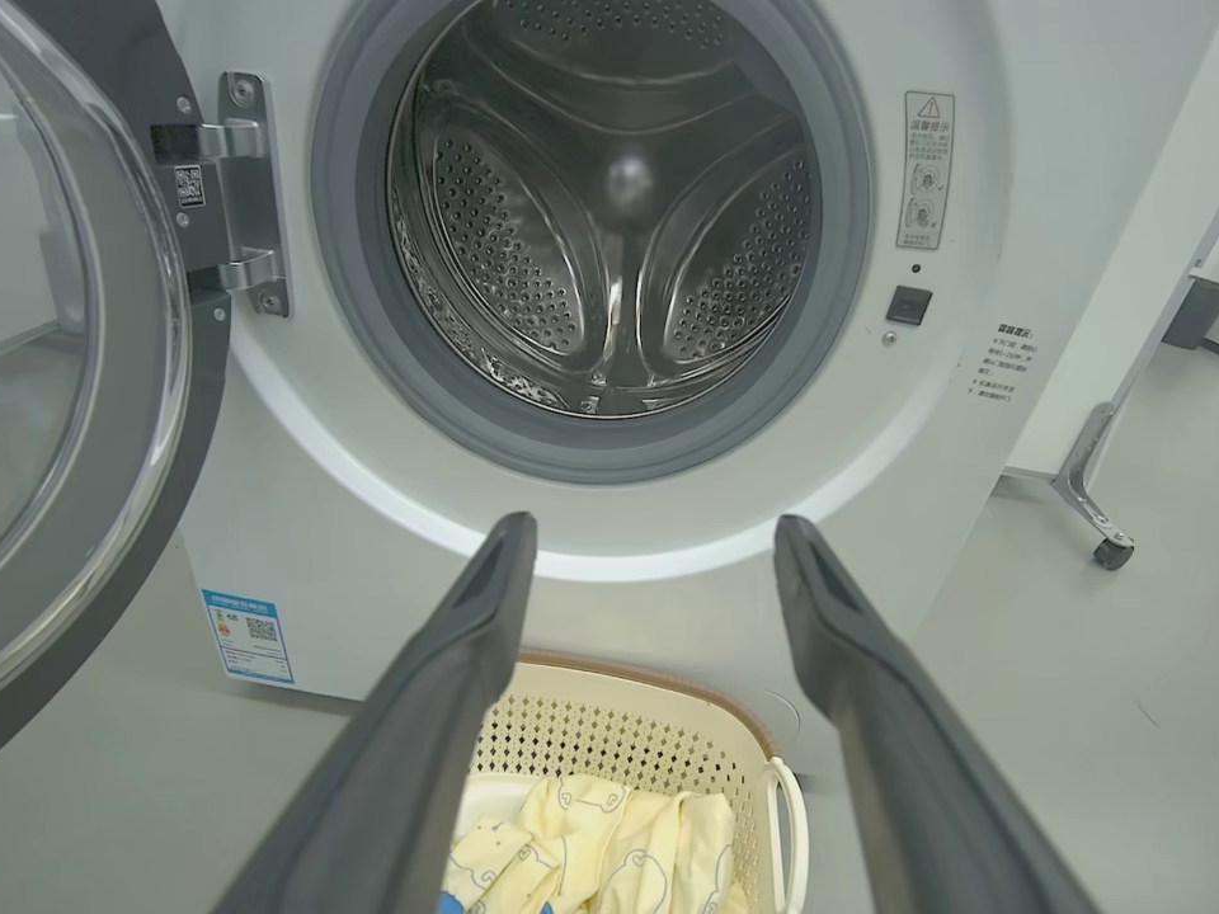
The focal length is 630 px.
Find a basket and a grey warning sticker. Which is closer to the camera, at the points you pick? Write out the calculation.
Basket: at (627, 725), depth: about 52.3 cm
Grey warning sticker: at (932, 105), depth: about 32.3 cm
Comparison: 32.3 < 52.3
Closer: grey warning sticker
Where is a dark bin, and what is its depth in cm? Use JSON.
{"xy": [1214, 300], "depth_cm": 247.8}
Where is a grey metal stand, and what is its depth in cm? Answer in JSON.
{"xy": [1112, 554], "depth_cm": 103.0}
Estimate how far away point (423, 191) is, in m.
0.378
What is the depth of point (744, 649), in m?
0.501
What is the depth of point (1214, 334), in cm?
251.4
